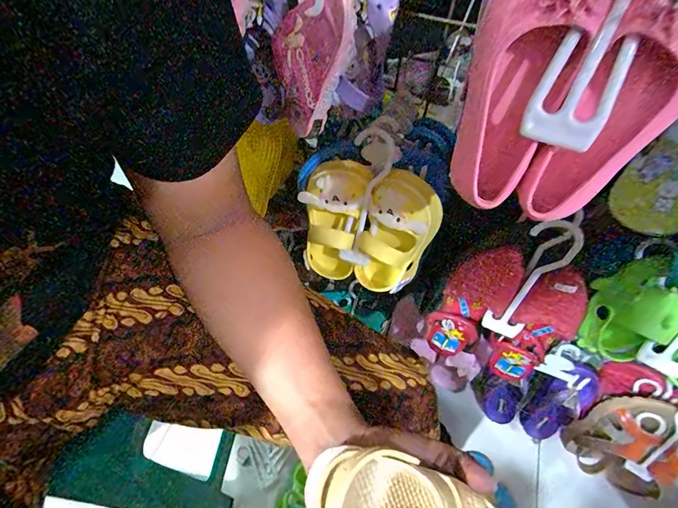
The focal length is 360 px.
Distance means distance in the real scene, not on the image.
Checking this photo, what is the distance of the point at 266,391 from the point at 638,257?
1.109ft

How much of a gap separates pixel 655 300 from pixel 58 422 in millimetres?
566

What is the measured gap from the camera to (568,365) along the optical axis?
1.969ft

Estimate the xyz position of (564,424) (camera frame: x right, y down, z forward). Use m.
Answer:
(0.395, 0.298, 0.636)

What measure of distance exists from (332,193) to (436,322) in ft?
0.716

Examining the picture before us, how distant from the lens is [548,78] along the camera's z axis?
0.641 feet

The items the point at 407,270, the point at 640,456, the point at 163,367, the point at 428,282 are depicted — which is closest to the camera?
the point at 163,367

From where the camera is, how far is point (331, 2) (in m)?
0.291

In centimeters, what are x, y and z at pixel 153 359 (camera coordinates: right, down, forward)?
(-17.4, 10.0, 34.2)

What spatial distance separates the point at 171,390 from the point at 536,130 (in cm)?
36.9

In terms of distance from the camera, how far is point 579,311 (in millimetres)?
372

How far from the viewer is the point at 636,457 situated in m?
0.582

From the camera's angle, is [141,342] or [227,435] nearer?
[141,342]

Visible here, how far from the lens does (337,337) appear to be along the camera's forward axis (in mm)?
384

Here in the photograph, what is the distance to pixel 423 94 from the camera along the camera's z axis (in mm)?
520

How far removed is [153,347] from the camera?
0.344m

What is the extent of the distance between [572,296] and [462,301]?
11.7cm

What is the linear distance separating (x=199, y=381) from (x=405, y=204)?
0.274m

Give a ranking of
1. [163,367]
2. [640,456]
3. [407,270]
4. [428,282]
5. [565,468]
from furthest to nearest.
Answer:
[565,468] → [640,456] → [428,282] → [407,270] → [163,367]

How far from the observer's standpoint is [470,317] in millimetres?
448

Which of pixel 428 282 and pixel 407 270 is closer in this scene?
pixel 407 270

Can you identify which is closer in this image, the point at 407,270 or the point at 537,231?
the point at 537,231

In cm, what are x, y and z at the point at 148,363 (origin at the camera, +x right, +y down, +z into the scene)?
(-17.9, 10.3, 34.2)
